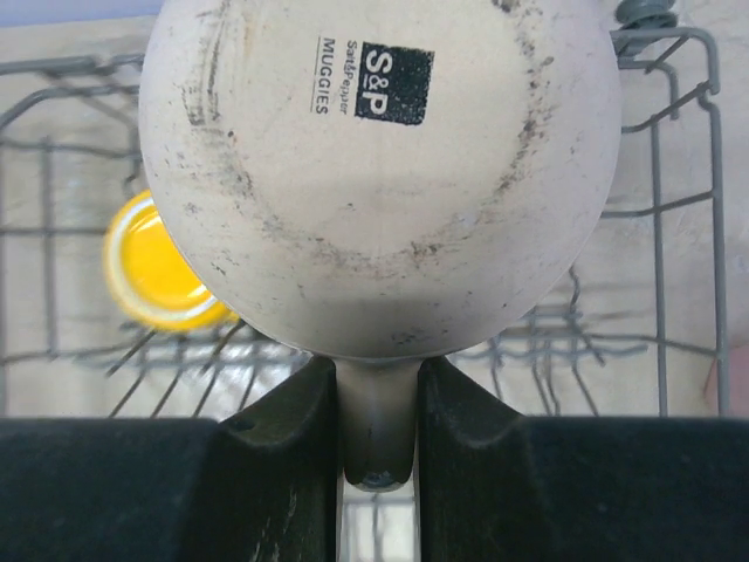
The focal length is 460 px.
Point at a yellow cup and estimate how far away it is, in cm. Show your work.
Position in the image: (155, 286)
Opposite edges: (113, 219), (190, 329)
Span in pixels = sqrt((190 - 113)^2 + (329 - 219)^2) = 134 px
True span: about 7.5 cm
Distance from the camera = focal length * true span / span in pixels = 460 * 7.5 / 134 = 25.7 cm
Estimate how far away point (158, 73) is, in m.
0.080
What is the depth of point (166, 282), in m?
0.253
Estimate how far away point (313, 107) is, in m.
0.077
